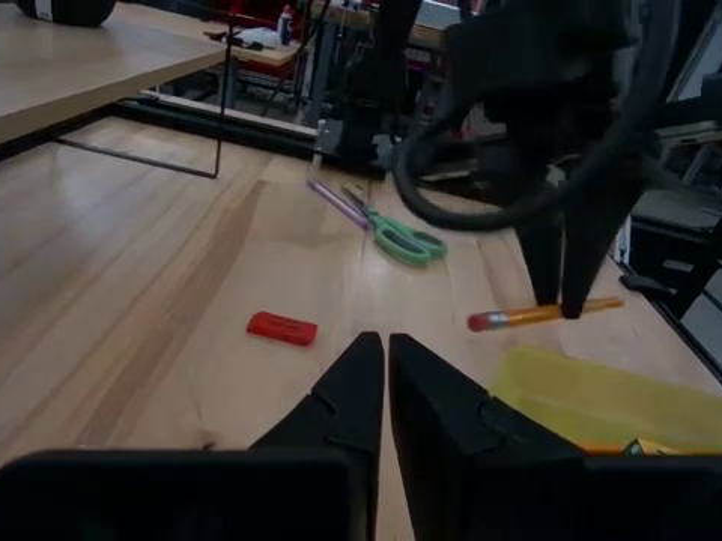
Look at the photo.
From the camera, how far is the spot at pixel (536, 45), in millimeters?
191 mm.
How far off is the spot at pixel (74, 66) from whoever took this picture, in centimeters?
31.8 cm.
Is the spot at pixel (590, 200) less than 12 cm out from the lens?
No.
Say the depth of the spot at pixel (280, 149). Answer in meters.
0.741 m.
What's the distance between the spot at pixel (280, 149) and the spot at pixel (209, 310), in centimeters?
42.6 cm.
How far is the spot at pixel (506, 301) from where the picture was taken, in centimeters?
50.0 cm.
